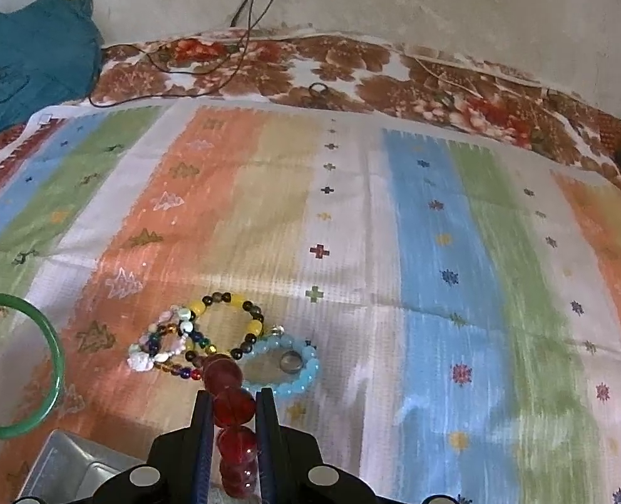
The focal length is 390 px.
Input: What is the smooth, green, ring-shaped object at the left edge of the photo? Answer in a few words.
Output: a green bangle
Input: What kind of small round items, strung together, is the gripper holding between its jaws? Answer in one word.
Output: beads
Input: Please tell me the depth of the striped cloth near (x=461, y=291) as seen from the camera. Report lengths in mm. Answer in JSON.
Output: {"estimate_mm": 381}
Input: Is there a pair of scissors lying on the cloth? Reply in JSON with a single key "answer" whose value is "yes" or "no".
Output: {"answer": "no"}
